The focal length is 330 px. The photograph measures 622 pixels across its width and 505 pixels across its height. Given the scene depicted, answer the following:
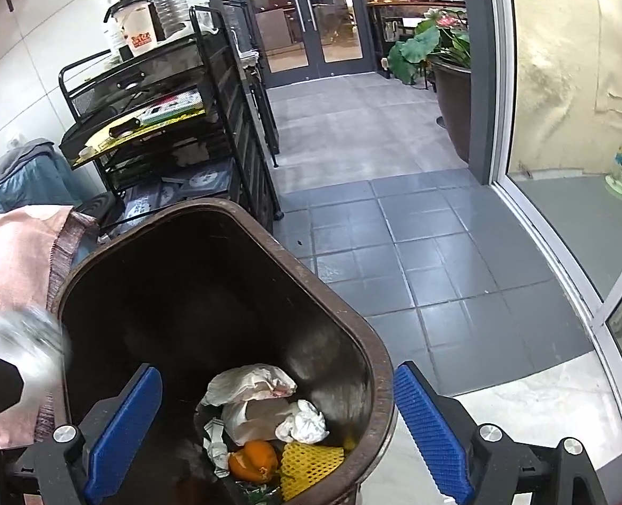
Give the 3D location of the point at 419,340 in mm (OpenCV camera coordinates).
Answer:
(312, 243, 871)

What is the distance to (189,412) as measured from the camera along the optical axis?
0.44m

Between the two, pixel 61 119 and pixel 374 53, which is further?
pixel 374 53

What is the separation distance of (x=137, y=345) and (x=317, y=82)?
4084mm

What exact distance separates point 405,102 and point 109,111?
8.786 ft

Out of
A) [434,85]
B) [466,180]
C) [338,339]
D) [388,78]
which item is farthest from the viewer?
[388,78]

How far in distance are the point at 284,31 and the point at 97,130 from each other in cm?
383.0

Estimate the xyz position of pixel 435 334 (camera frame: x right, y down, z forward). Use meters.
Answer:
(0.365, 0.228, 0.877)

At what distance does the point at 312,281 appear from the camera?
21.6 cm

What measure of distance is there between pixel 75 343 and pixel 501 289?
110.0cm

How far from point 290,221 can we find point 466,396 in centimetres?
99.3

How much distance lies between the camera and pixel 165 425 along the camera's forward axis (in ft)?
1.24

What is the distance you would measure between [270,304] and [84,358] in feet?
0.62

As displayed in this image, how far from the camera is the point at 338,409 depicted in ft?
1.07

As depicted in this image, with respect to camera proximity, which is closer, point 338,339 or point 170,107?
point 338,339

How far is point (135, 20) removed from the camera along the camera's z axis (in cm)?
46.7

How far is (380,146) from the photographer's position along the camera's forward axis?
205.3cm

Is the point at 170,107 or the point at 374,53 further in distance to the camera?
the point at 374,53

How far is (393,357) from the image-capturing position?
85.0cm

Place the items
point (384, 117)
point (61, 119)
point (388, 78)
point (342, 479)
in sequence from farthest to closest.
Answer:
point (388, 78) > point (384, 117) > point (61, 119) > point (342, 479)

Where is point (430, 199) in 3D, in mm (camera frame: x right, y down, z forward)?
(525, -235, 1359)

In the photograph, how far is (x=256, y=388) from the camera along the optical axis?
1.253 feet

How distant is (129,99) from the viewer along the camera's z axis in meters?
0.61
